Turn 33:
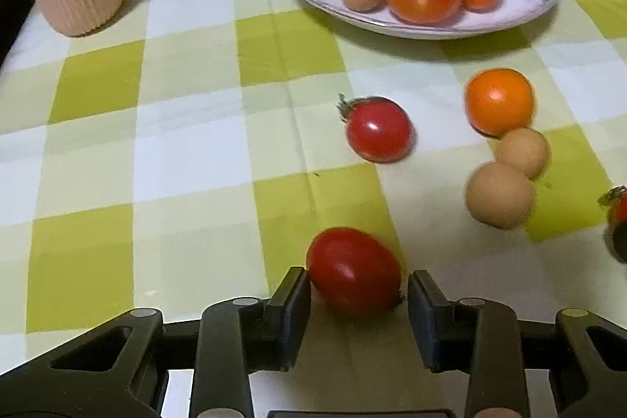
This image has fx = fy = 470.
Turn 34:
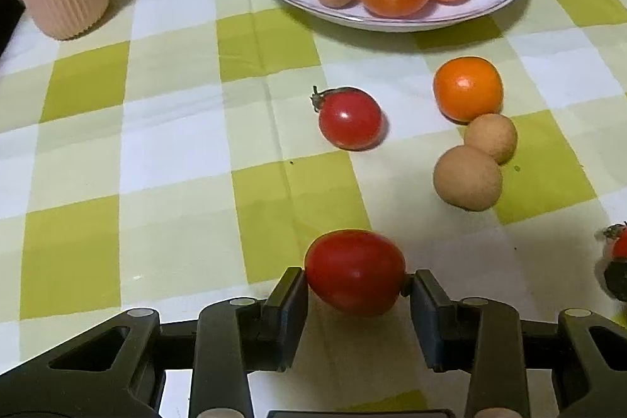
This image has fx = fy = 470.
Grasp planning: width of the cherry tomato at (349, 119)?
3.1 cm
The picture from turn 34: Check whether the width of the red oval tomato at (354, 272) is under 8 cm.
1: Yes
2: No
1
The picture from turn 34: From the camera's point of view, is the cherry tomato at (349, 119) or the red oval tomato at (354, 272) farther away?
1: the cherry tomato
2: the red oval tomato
1
